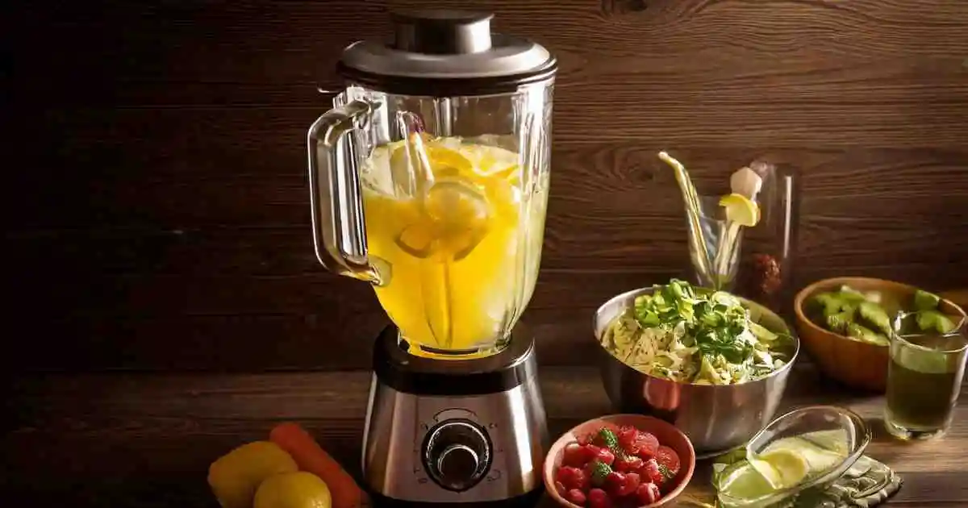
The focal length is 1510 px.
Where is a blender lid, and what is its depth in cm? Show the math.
Location: (445, 56)
Edge pixels: (343, 56), (553, 58)
Size in the image = √((553 - 343)² + (58 - 56)²) = 210 px
True size ≈ 15.4 cm
Distance from the camera = focal length · true size / size in the image = 1510 · 15.4 / 210 = 110.7 cm
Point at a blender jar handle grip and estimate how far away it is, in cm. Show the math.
Location: (338, 192)
Edge pixels: (334, 108), (345, 275)
Size in the image = √((345 - 334)² + (275 - 108)²) = 167 px
True size ≈ 12.6 cm
Distance from the camera = focal length · true size / size in the image = 1510 · 12.6 / 167 = 113.9 cm
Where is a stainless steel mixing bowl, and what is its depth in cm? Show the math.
Location: (695, 401)
Edge pixels: (600, 363), (774, 411)
Size in the image = √((774 - 600)² + (411 - 363)²) = 180 px
True size ≈ 15.2 cm
Distance from the camera = focal length · true size / size in the image = 1510 · 15.2 / 180 = 127.5 cm
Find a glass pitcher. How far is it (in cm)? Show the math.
Location: (439, 179)
Edge pixels: (439, 10), (439, 356)
Size in the image = 356 - 10 = 346 px
True size ≈ 26.5 cm
Distance from the camera = focal length · true size / size in the image = 1510 · 26.5 / 346 = 115.7 cm
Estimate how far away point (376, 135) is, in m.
1.173
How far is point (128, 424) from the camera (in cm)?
136.2
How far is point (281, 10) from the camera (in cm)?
132.9
